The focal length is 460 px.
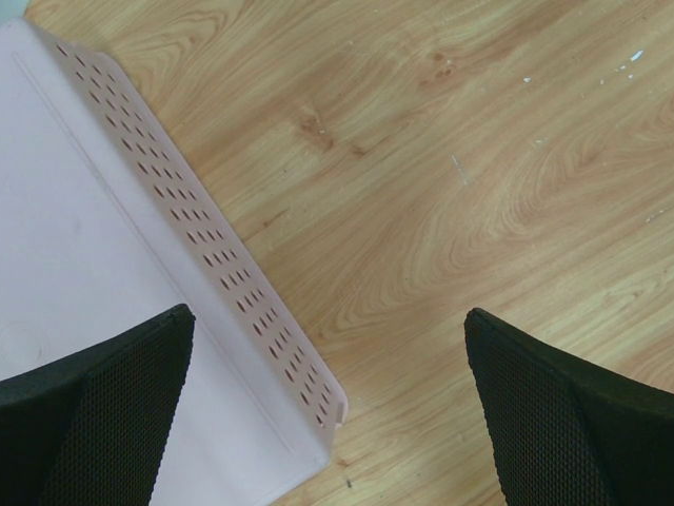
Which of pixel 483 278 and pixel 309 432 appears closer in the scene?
pixel 309 432

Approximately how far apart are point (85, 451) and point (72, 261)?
0.159 metres

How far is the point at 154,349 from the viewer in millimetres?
115

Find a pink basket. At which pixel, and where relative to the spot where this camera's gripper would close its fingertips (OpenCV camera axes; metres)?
[34,242], offset (-0.144, -0.025, 0.067)

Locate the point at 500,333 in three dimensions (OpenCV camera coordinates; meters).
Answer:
(0.043, 0.021, 0.120)

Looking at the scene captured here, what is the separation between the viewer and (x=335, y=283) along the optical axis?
29.9 centimetres

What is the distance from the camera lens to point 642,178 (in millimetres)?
293

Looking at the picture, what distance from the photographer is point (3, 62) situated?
213 mm

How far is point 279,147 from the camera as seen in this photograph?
0.971 ft

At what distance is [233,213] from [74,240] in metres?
0.103

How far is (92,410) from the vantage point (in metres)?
0.086

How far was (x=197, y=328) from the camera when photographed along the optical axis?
0.218 meters

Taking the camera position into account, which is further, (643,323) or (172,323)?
(643,323)

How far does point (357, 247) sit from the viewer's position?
0.978 ft

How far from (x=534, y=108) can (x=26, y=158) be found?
0.290m

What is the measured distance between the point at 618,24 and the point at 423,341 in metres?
0.236

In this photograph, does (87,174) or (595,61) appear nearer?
(87,174)

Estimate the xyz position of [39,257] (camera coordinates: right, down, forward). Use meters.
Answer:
(-0.145, 0.002, 0.216)
